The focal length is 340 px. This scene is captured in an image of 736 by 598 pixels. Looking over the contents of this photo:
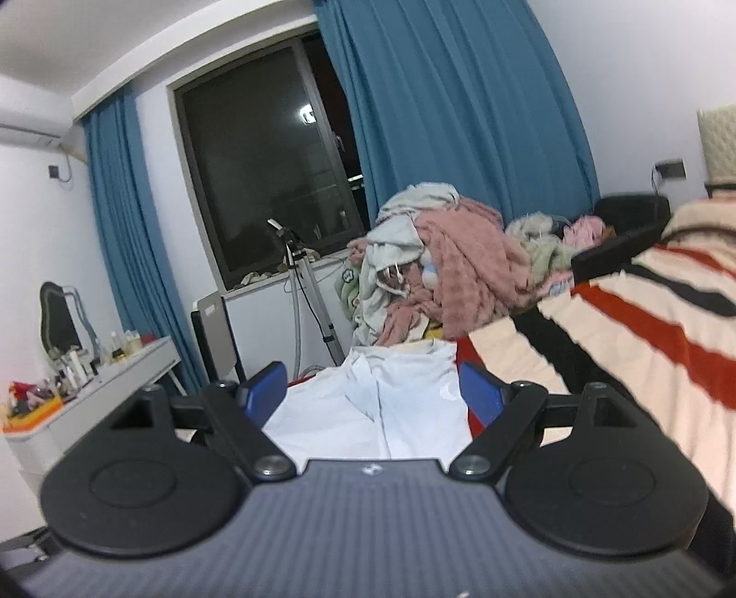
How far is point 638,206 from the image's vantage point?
4.453 feet

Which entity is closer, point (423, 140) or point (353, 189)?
point (423, 140)

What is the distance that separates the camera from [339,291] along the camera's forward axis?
68.98 inches

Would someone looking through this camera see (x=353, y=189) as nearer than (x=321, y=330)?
No

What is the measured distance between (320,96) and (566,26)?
5.288 ft

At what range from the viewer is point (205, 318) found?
1.25 meters

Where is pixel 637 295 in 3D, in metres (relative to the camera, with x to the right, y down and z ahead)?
(0.663, 0.023, 0.674)

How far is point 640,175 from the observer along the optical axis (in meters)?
1.38

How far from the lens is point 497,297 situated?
128.5 cm

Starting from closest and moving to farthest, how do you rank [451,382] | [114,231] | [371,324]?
[451,382] → [371,324] → [114,231]

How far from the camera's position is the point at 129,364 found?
1.35m

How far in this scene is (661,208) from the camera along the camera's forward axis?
1.21m

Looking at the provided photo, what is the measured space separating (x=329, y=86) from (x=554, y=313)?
1848mm

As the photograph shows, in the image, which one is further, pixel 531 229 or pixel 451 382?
pixel 531 229

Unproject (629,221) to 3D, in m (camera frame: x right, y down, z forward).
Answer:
(1.373, -0.352, 1.443)

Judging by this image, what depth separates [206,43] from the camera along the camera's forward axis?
1581 mm

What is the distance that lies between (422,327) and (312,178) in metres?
1.14

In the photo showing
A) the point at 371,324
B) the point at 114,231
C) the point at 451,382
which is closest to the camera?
the point at 451,382

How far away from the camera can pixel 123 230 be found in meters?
1.71

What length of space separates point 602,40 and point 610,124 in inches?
19.96

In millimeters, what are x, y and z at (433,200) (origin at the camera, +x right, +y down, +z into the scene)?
(257, -379, 1468)

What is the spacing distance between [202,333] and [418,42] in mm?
1905

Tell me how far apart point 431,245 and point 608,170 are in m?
1.36
